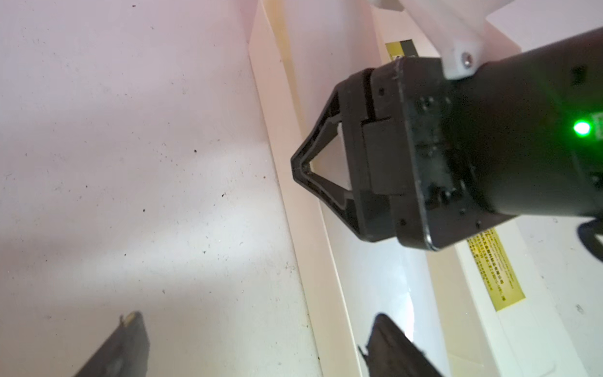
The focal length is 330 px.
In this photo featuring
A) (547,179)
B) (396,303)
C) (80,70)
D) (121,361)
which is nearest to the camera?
(121,361)

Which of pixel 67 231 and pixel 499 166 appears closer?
pixel 499 166

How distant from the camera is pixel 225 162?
249 mm

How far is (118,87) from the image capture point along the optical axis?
0.232 meters

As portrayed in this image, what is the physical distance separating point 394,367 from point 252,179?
184mm

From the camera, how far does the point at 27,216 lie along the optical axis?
0.197m

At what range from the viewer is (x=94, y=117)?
22.2 cm

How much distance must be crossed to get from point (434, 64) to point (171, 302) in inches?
7.96

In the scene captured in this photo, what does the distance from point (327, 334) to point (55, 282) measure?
179mm

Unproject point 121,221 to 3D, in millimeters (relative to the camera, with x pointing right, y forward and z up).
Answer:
(-127, 216, -22)

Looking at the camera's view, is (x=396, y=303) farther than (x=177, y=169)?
No

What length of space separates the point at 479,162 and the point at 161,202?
0.195m

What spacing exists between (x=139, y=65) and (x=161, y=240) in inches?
5.28

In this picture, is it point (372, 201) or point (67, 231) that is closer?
point (372, 201)

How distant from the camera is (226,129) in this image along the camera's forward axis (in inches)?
10.03

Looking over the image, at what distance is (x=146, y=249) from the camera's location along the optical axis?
8.61 inches

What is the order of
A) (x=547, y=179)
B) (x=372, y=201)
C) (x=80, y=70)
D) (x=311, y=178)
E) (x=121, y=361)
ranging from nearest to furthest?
(x=121, y=361), (x=547, y=179), (x=372, y=201), (x=311, y=178), (x=80, y=70)

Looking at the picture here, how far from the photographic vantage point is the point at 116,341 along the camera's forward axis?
0.260 feet

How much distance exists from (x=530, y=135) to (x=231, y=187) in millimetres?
185

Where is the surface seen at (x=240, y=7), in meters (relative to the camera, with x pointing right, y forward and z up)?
(-0.057, 0.283, 0.159)

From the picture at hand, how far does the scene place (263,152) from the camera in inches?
10.28

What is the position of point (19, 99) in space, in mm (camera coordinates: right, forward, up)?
(-210, 207, 61)

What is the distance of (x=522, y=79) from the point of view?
113 millimetres
